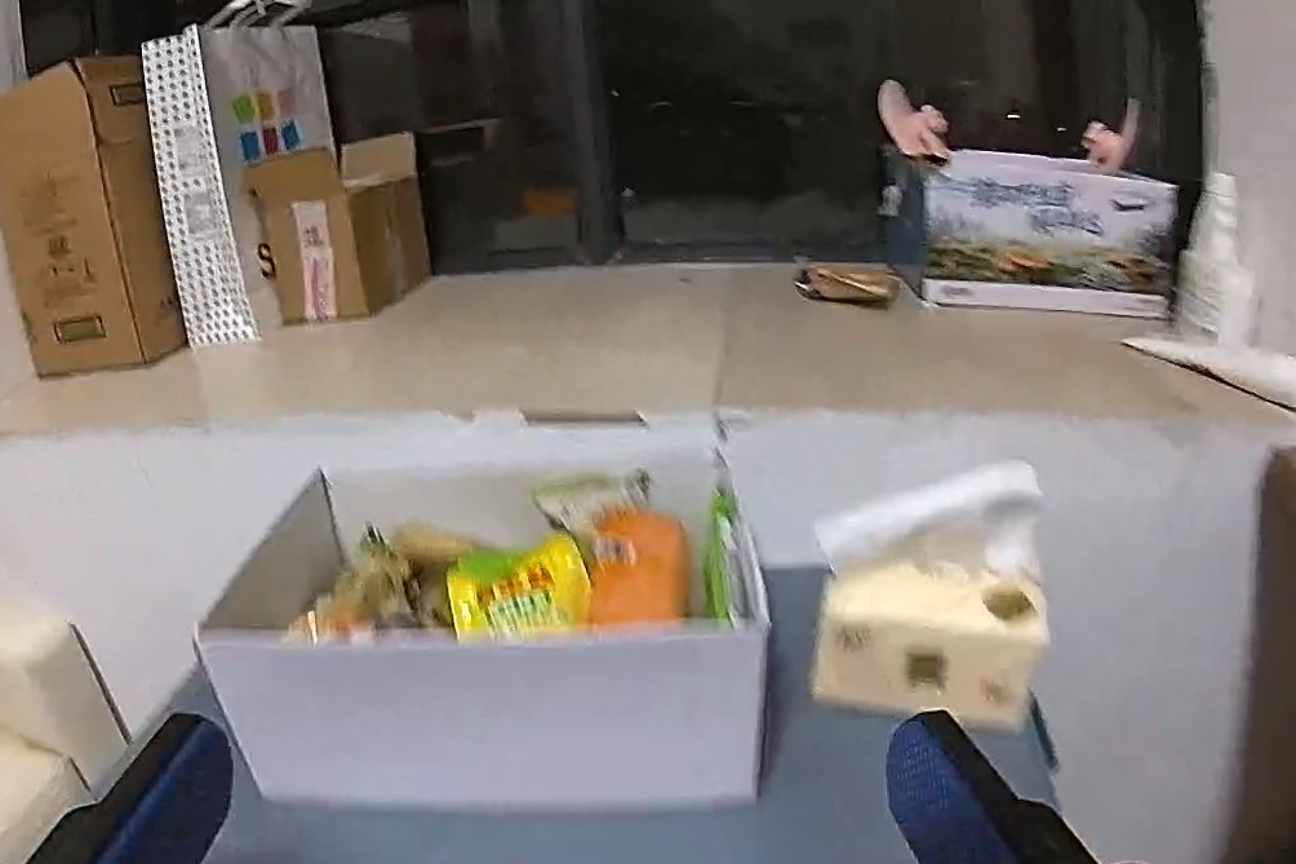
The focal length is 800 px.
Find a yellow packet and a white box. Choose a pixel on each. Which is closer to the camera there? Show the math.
Yellow packet: pixel (504, 593), depth ≈ 43.4 cm
White box: pixel (1028, 231), depth ≈ 67.6 cm
Depths: 43.4 < 67.6
Answer: yellow packet
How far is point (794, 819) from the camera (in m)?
0.37
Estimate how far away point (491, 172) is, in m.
1.05
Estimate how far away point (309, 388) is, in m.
0.70
